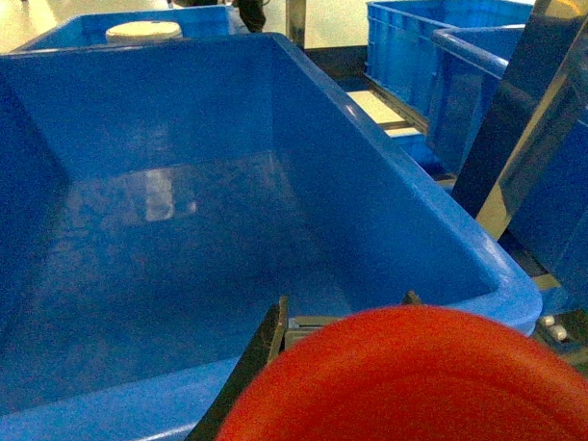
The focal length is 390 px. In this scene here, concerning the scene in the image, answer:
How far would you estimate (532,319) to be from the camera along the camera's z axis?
0.15 metres

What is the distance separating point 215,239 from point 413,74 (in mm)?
537

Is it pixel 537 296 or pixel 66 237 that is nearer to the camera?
pixel 537 296

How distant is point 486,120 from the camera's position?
0.27 metres

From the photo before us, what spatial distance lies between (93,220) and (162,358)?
0.769ft

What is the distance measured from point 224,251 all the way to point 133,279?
0.10 metres

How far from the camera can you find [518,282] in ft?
0.54

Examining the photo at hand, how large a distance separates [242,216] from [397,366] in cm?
43.5

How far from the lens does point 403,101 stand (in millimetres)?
810

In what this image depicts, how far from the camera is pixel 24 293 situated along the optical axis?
1.290 feet

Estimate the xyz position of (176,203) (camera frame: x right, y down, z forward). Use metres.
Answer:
(-0.151, -0.021, 0.508)

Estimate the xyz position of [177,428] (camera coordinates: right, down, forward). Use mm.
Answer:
(-36, 65, 119)

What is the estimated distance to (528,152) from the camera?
0.813ft

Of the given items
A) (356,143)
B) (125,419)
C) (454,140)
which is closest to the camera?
(125,419)

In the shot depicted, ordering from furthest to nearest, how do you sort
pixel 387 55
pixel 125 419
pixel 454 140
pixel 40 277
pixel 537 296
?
pixel 387 55 > pixel 454 140 > pixel 40 277 > pixel 537 296 > pixel 125 419

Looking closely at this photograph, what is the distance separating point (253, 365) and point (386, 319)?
0.118ft

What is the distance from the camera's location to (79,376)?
32.3 cm

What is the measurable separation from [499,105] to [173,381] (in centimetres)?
25.5

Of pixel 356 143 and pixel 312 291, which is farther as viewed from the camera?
pixel 312 291

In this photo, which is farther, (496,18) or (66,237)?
(496,18)

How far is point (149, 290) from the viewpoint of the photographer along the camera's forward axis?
39.5 cm

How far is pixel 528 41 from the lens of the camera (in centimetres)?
22.7

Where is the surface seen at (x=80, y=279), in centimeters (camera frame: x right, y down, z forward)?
(-22.2, 6.2, 41.0)
